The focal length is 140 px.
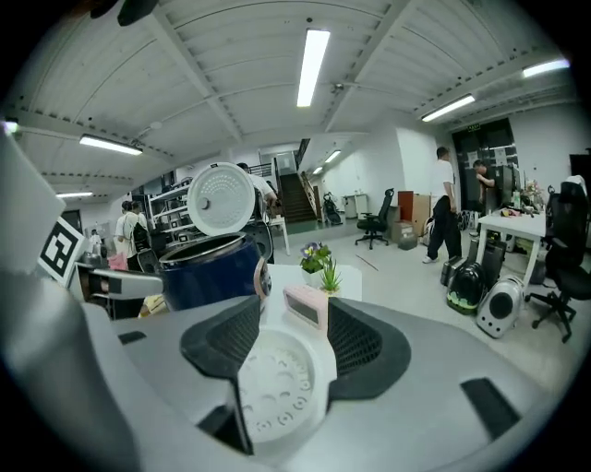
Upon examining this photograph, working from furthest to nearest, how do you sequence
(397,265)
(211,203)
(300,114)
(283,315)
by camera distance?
(300,114), (397,265), (211,203), (283,315)

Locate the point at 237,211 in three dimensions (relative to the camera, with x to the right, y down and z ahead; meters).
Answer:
(-0.200, -0.069, 0.464)

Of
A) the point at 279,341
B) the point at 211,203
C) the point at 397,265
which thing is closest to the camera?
the point at 279,341

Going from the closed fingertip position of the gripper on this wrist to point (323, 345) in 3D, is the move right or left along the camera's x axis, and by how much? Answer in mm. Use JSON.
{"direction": "right", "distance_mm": 66}

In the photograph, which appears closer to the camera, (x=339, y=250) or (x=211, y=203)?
(x=211, y=203)

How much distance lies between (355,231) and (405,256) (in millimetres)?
1677

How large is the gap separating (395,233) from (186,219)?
4463 mm

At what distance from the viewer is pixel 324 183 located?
503.3 centimetres

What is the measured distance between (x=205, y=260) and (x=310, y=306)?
23.6cm

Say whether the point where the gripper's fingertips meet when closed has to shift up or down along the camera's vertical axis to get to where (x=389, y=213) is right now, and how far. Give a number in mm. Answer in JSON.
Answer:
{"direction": "up", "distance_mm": 423}

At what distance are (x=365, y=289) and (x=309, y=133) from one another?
332.1 centimetres

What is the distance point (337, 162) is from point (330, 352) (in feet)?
18.218

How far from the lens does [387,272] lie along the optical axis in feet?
5.308

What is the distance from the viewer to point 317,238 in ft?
11.437

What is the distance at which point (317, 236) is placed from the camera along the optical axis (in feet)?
11.447

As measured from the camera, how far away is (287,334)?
9.40 inches

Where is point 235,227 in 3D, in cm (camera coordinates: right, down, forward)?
(-20.5, -1.4, 46.1)

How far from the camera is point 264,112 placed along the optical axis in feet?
6.985

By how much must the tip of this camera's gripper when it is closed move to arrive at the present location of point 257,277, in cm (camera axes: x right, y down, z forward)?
(-7.9, 5.3, 19.4)

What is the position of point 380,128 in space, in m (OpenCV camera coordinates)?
(1.965, -2.355, 2.463)

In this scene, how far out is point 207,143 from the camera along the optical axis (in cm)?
264.9

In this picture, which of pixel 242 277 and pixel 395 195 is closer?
pixel 242 277

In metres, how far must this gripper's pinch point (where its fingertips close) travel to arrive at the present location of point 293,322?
0.277

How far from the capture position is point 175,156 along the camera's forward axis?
266.3cm

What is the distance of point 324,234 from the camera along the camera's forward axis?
3.498 m

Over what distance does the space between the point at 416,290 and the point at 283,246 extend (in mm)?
2609
